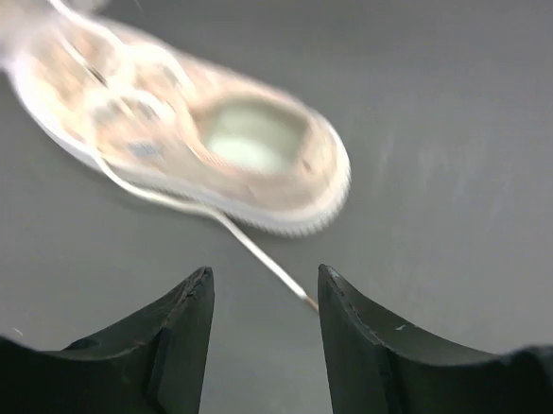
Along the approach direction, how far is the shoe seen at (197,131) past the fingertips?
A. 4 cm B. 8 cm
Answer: B.
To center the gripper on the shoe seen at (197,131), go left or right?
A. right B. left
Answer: B.
